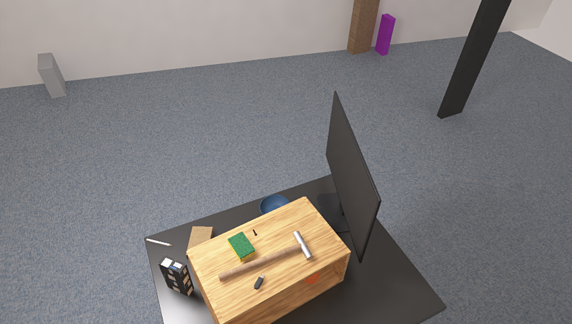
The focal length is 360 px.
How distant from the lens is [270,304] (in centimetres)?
132.4

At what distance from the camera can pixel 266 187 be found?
2.71 meters

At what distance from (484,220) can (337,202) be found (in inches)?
57.18

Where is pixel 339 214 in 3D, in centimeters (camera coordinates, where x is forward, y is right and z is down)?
(162.9, 24.0, 23.4)

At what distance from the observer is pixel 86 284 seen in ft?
7.01

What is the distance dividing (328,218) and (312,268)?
419mm

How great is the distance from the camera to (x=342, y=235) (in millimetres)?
1560

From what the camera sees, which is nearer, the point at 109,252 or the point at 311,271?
the point at 311,271

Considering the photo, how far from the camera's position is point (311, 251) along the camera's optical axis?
126.5 cm

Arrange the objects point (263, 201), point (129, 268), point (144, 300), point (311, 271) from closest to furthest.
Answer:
point (311, 271)
point (263, 201)
point (144, 300)
point (129, 268)

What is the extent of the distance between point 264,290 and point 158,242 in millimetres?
583

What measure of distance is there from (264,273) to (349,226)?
440mm

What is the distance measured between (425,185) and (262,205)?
162.1 cm

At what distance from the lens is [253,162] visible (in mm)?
2897

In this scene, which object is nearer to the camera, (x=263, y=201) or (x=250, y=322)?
(x=250, y=322)

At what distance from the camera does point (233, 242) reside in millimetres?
1250

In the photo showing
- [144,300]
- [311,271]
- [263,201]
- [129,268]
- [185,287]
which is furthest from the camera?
[129,268]

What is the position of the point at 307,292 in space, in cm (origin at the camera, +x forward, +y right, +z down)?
(136.1, 7.9, 48.8)

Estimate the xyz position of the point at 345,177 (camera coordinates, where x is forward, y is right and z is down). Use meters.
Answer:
(1.486, 0.241, 0.062)

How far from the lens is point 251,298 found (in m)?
1.14

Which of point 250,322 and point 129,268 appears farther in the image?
point 129,268

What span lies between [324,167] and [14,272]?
2137mm

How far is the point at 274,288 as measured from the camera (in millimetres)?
1165
